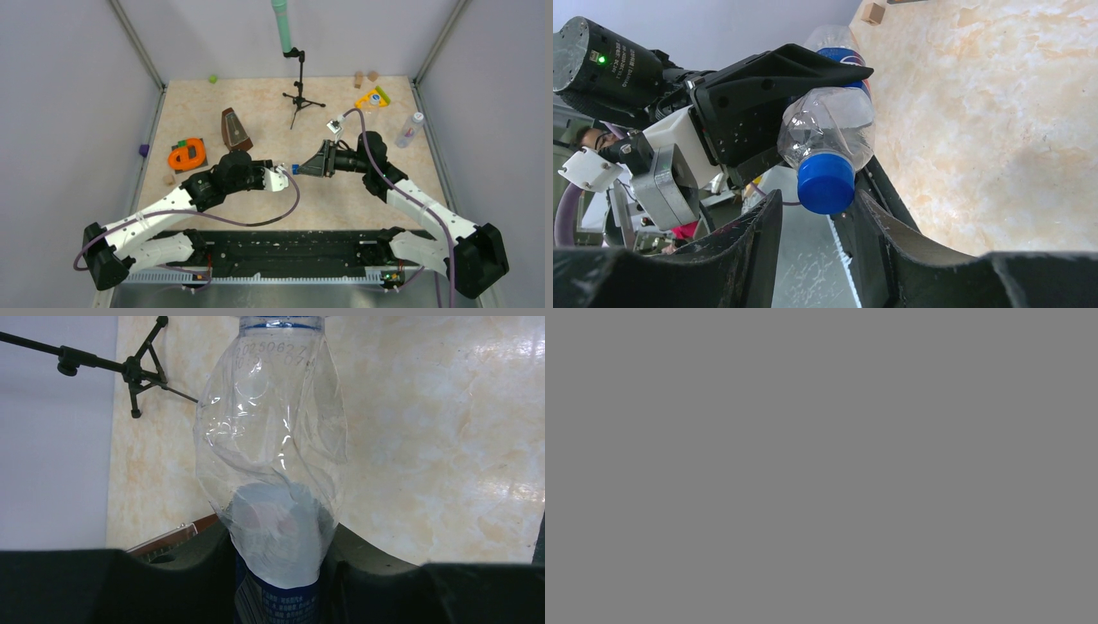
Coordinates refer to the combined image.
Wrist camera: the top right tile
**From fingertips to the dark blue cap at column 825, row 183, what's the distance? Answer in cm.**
1.6 cm from the fingertips.

